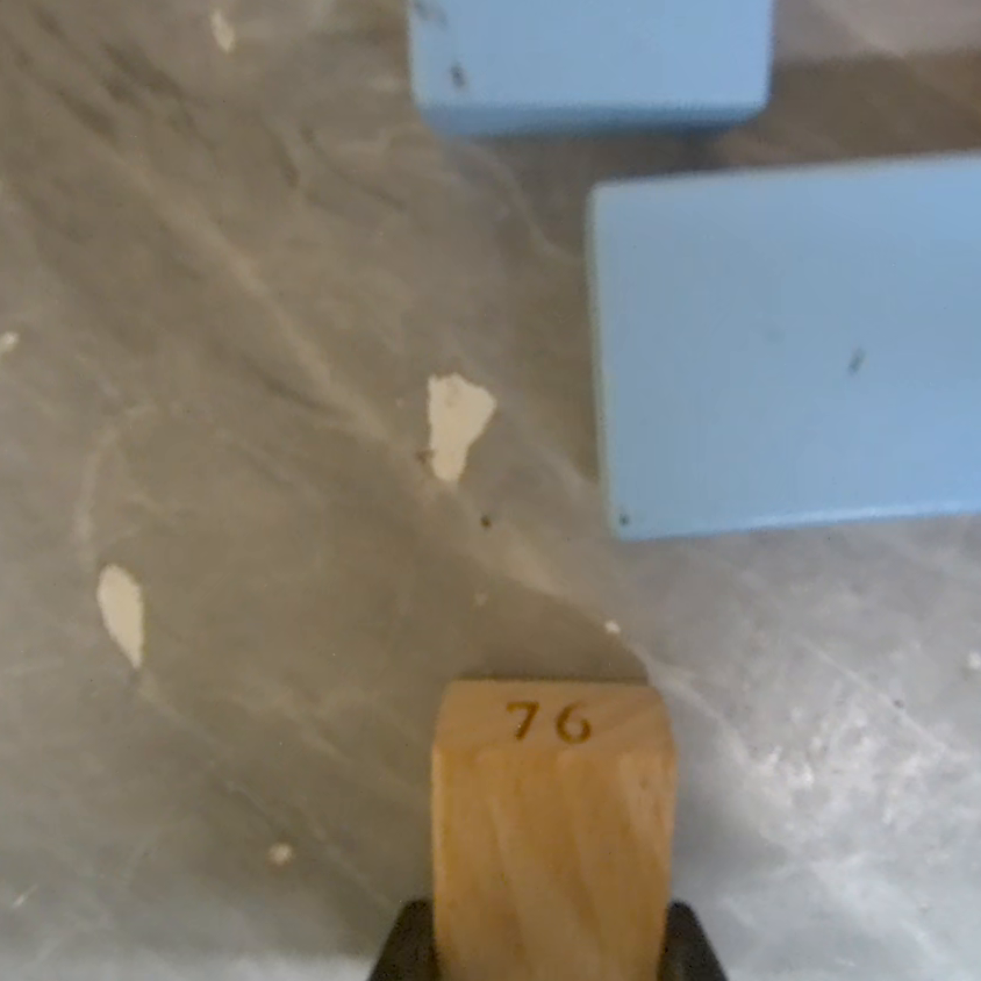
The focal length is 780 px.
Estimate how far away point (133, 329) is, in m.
0.082
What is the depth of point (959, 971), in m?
0.103
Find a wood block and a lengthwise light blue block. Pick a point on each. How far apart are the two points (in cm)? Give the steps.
Wood block: at (552, 757), depth: about 7.4 cm
Lengthwise light blue block: at (979, 331), depth: about 6.7 cm
Difference in the image plane: about 5.2 cm
Depth difference = 7.4 - 6.7 = 0.7 cm
Straight-line distance = sqrt(difference in the image plane^2 + depth difference^2) = sqrt(5.2^2 + 0.7^2) = 5.2 cm
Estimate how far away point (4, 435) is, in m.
0.085
